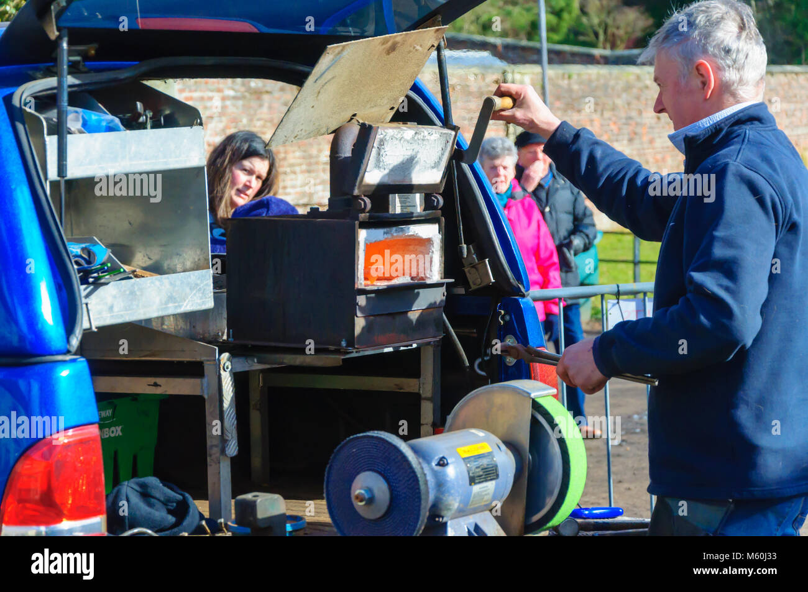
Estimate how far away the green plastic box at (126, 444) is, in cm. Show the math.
Opposite edges: (109, 399), (109, 493)
True span ≈ 37.0 cm
Apparent span = 493 - 399 = 94 px
Focal length ≈ 1000 px
Distance from the camera = focal length · true span / apparent span = 1000 · 37.0 / 94 = 393.6 cm
